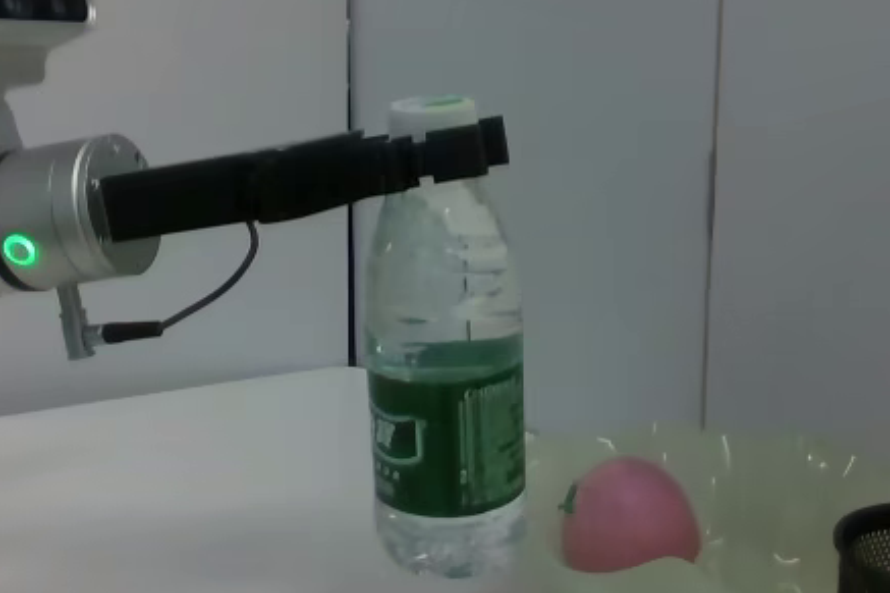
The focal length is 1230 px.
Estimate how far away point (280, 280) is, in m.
1.018
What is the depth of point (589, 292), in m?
0.791
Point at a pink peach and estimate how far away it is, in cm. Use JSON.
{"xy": [630, 512], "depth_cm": 57.4}
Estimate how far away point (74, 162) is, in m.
0.484
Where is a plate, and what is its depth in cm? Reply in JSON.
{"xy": [756, 581], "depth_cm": 60.8}
